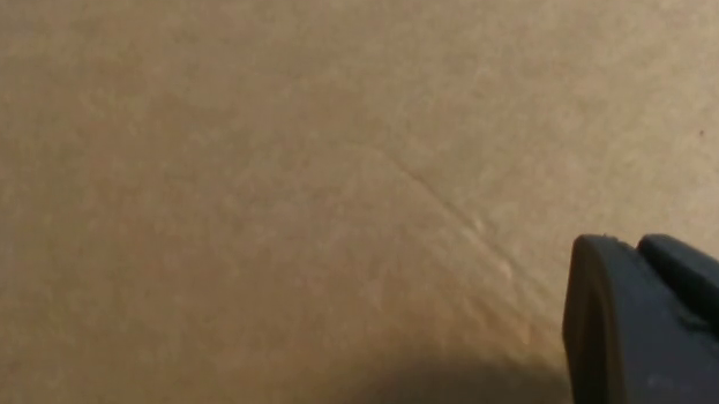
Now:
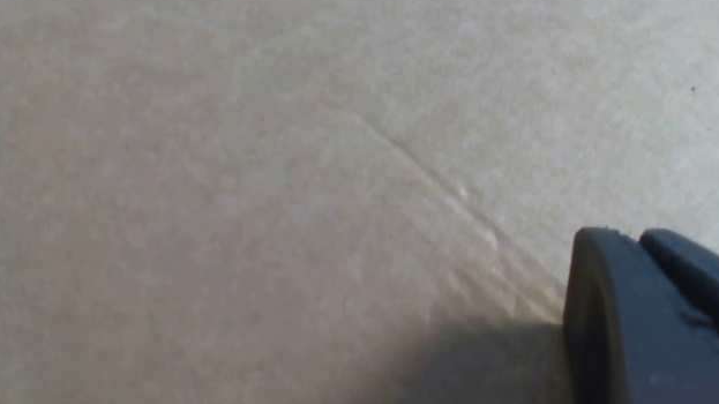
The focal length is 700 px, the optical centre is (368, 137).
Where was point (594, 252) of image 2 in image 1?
on the gripper
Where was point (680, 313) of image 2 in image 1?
on the gripper
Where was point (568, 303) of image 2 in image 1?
on the gripper
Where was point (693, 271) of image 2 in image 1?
on the gripper
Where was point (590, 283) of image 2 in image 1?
on the gripper
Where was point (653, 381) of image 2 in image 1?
on the gripper
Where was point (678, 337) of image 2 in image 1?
on the gripper
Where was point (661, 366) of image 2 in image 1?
on the gripper
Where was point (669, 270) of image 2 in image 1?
on the gripper
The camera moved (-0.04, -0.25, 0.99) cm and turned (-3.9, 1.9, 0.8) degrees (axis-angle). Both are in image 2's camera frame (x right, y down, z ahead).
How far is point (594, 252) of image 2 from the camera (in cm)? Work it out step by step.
Match in image 1: it moves with the camera, so can't triangulate
Estimated depth ≈ 10.7 cm
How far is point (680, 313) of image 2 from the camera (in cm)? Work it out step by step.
Match in image 1: it moves with the camera, so can't triangulate
Estimated depth ≈ 9.0 cm
